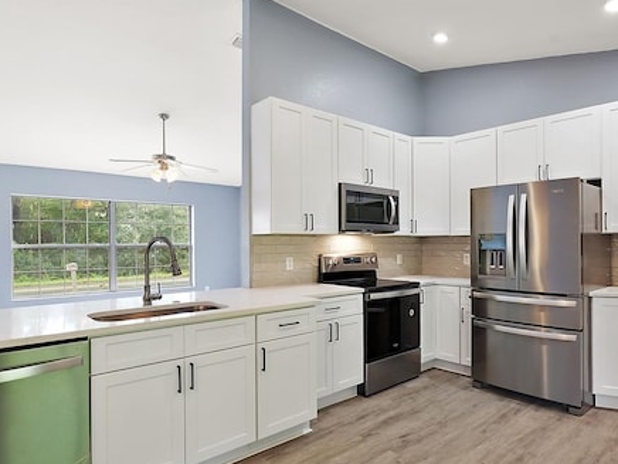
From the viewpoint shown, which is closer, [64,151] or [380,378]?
[380,378]

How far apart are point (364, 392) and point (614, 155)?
113 inches

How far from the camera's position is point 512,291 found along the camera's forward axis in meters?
3.39

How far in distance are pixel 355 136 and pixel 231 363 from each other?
2.23m

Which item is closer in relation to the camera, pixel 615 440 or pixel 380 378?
pixel 615 440

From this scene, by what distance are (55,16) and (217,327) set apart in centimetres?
284

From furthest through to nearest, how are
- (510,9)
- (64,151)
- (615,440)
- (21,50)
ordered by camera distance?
(64,151) → (21,50) → (510,9) → (615,440)

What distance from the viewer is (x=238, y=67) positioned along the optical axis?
14.8ft

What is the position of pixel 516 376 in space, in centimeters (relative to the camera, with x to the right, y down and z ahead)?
(172, 120, 334)

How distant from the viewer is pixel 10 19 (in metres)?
3.56

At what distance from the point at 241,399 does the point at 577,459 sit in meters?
2.06

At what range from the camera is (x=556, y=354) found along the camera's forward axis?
3132mm

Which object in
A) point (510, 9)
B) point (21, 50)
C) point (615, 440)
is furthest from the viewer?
point (21, 50)

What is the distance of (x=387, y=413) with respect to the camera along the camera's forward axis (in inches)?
126

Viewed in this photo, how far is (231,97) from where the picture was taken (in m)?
5.21

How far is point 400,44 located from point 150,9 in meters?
2.24

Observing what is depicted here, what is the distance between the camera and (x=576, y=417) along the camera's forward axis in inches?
118

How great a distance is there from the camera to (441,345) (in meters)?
4.10

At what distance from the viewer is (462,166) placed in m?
4.24

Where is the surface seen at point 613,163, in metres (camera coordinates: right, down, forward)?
(2.54, -0.57, 3.27)

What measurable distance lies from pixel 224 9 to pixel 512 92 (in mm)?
2915

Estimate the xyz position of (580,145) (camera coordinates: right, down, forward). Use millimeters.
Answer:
(2361, -751, 3430)

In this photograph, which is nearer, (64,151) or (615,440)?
(615,440)
